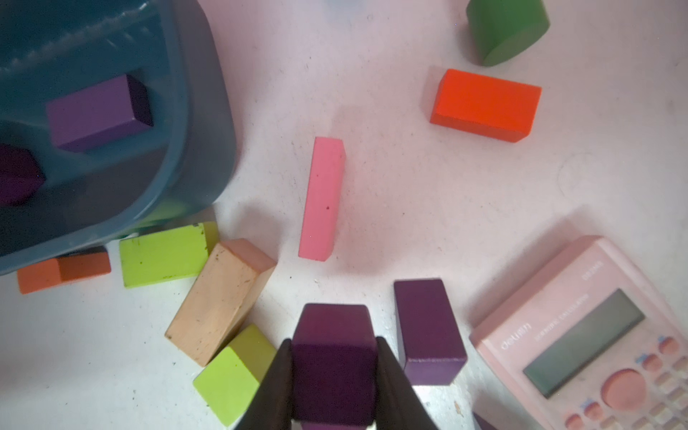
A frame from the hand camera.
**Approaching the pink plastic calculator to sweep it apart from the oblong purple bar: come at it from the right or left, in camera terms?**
left

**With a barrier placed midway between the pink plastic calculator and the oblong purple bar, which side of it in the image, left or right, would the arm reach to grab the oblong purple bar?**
left

